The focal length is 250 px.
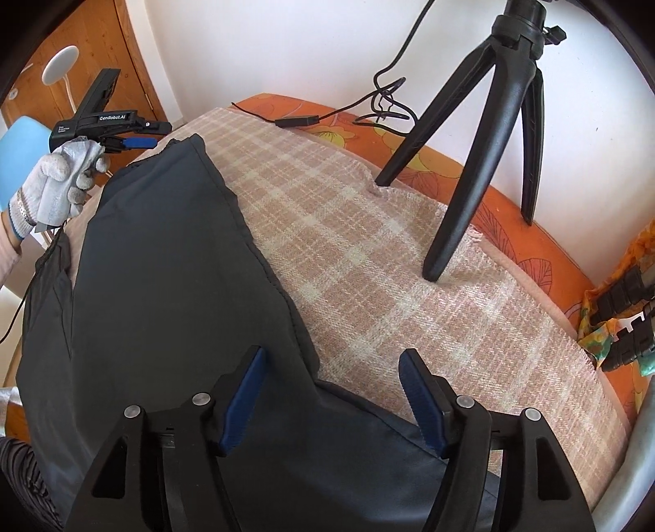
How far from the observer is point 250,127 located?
286mm

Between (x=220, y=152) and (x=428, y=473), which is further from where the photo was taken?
(x=220, y=152)

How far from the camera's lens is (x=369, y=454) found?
0.101 metres

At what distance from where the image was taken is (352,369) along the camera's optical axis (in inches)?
5.24

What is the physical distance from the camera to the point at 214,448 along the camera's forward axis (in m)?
0.056

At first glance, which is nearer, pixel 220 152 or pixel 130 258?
pixel 130 258

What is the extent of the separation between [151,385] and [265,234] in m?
0.137

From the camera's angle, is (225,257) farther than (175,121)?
No

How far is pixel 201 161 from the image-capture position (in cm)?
21.4

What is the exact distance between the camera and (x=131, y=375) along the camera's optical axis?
126 mm

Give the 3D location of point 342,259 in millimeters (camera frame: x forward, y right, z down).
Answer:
(166, 9, -16)

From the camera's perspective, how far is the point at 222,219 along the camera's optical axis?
7.24 inches

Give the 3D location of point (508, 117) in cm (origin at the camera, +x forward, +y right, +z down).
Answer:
(8.3, 9.2, -8.5)

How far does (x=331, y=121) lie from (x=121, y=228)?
0.936ft

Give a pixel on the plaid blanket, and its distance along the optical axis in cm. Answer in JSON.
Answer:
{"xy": [388, 266], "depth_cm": 16.0}

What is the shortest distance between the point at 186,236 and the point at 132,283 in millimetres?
63

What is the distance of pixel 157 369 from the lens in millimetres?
131

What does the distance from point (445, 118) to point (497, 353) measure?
0.155 meters

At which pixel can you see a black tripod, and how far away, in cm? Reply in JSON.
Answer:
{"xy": [482, 135], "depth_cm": 9.7}
